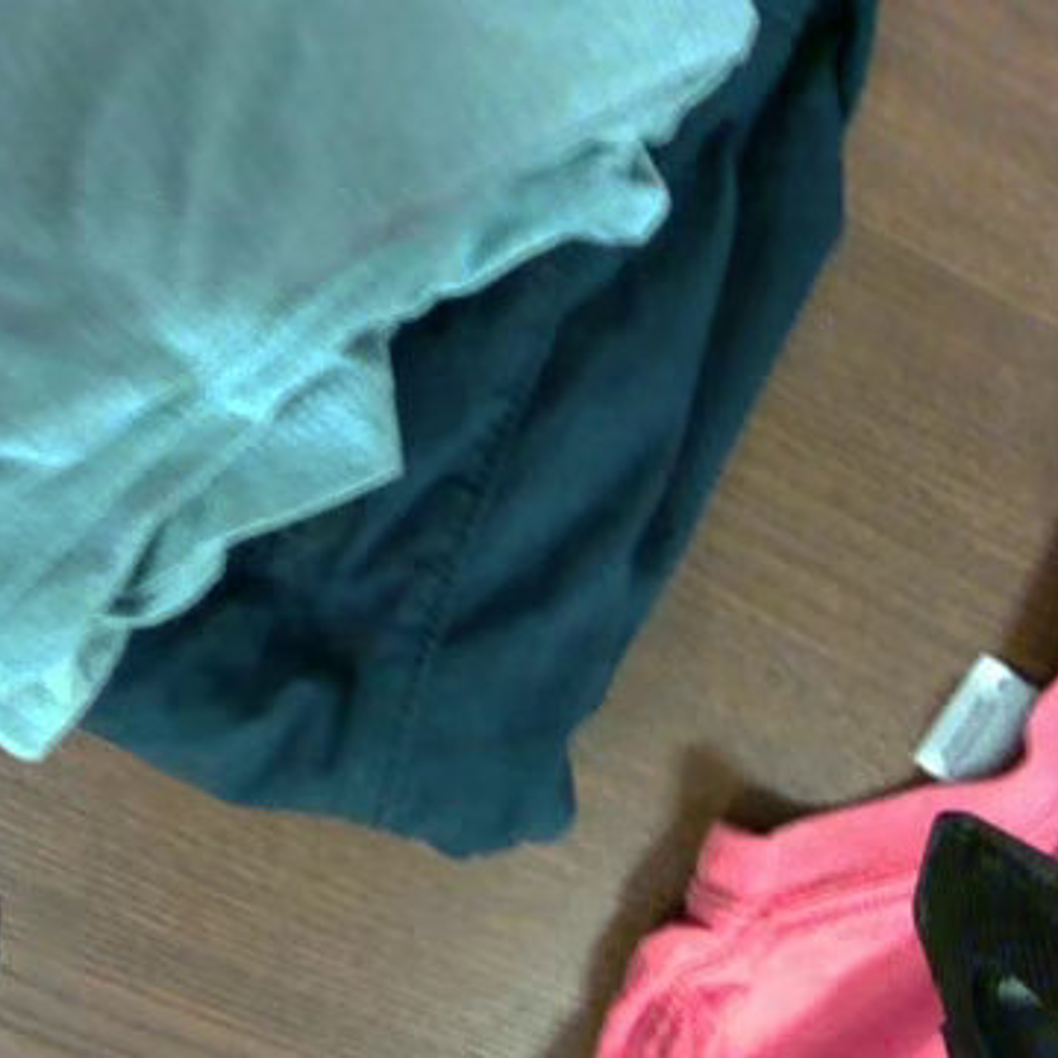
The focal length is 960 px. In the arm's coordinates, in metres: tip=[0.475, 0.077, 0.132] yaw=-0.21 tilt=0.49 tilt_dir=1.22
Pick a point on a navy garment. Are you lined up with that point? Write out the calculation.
Navy garment: at (374, 686)
Spot straight below the gripper: (424, 715)
Error right in the image: about -0.009 m
Error up in the image: about 0.005 m
Image right, in the arm's axes = (cos(yaw), sin(yaw)) = (cos(-0.21), sin(-0.21)) = (0.978, -0.208)
Image up, in the arm's axes = (-sin(yaw), cos(yaw)) = (0.208, 0.978)
Move = error right * image right + error up * image up = -0.009 * (0.978, -0.208) + 0.005 * (0.208, 0.978) = (-0.008, 0.007) m
Goal = tip + move = (0.475, 0.077) + (-0.008, 0.007) = (0.467, 0.084) m
Distance to move = sqrt((-0.008)^2 + 0.007^2) = 0.011 m
Lined up (within 0.02 m)? 0.011 < 0.02, so yes
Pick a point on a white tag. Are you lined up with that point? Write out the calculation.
White tag: at (974, 739)
Spot straight below the gripper: (424, 715)
Error right in the image: about 0.143 m
Error up in the image: about -0.013 m
Image right, in the arm's axes = (cos(yaw), sin(yaw)) = (cos(-0.21), sin(-0.21)) = (0.978, -0.208)
Image up, in the arm's axes = (-sin(yaw), cos(yaw)) = (0.208, 0.978)
Move = error right * image right + error up * image up = 0.143 * (0.978, -0.208) + (-0.013) * (0.208, 0.978) = (0.137, -0.042) m
Goal = tip + move = (0.475, 0.077) + (0.137, -0.042) = (0.612, 0.035) m
Distance to move = sqrt(0.137^2 + (-0.042)^2) = 0.143 m
Lined up (within 0.02 m)? 0.143 >= 0.02, so no
